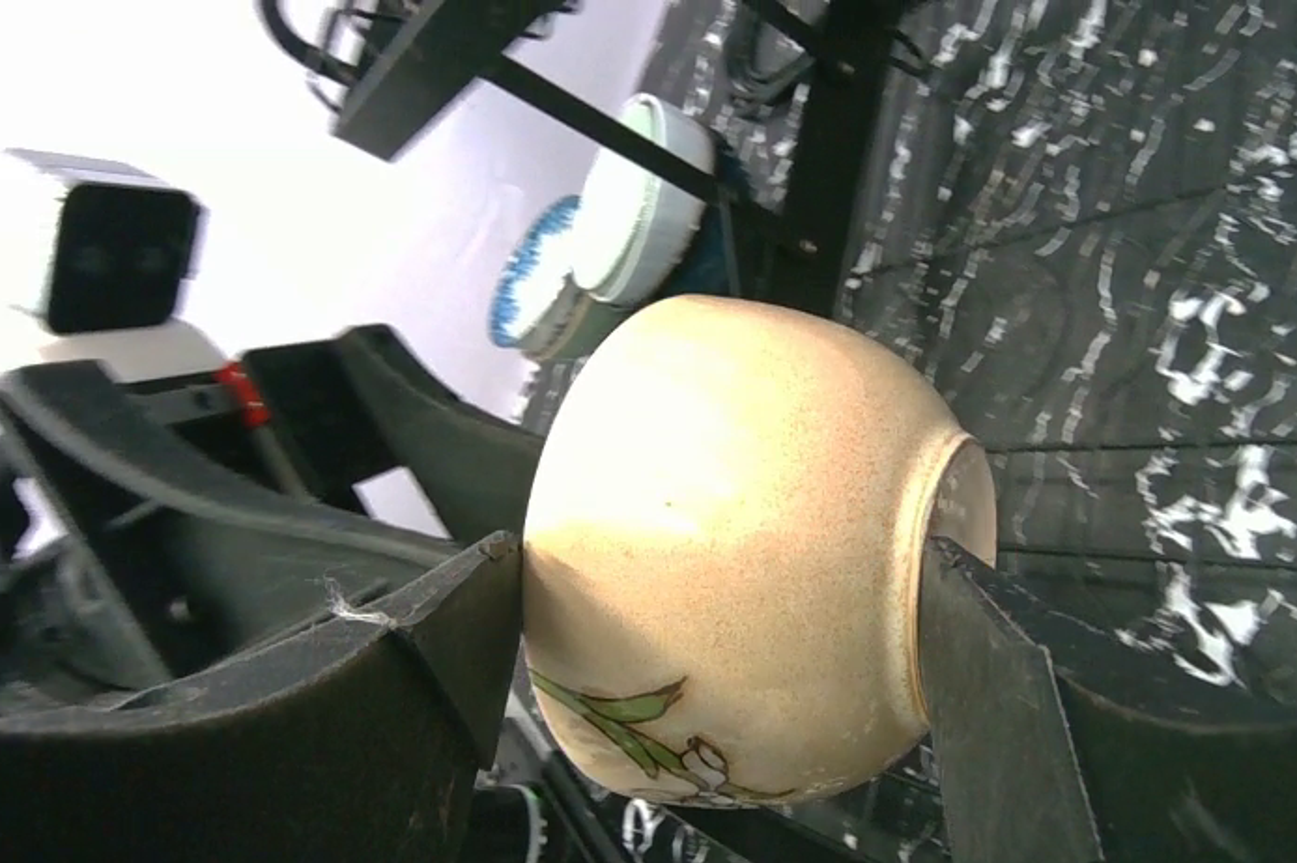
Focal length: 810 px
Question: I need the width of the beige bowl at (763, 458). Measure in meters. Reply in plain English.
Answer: In reality, the beige bowl at (763, 458) is 0.068 meters wide.

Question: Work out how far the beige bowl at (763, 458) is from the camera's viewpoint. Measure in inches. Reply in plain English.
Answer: The depth of the beige bowl at (763, 458) is 5.4 inches.

